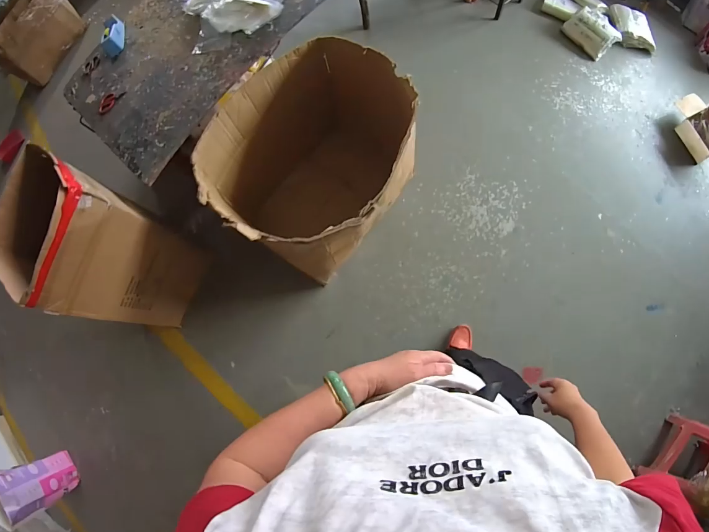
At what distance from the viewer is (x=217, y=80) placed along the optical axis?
100.1cm

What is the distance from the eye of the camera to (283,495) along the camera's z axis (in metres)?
0.229

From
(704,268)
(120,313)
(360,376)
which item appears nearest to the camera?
(360,376)

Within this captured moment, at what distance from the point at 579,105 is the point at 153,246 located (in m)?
1.904

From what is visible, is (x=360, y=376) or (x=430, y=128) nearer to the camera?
(x=360, y=376)

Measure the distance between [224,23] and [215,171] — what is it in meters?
0.496

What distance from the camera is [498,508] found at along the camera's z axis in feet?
0.621

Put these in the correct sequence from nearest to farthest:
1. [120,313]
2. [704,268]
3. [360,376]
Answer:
[360,376] < [120,313] < [704,268]

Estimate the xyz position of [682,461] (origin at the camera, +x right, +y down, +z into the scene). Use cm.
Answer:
(142.3, 91.3, 105.4)

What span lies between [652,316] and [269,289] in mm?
1569

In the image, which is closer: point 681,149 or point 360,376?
point 360,376

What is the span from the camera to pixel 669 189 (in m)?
1.308

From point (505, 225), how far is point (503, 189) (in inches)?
5.94

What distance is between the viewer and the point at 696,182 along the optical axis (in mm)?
1273

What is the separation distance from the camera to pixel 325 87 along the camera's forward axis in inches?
45.98

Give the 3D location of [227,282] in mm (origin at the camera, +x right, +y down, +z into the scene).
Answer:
(-506, 67, 1465)

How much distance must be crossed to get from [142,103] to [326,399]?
1103mm

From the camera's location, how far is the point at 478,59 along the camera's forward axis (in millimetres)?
1543

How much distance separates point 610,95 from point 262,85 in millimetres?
1603

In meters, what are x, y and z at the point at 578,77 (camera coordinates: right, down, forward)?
(1.096, -0.945, 1.490)

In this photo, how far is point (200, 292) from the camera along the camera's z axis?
1447mm

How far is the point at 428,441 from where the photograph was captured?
27.4cm
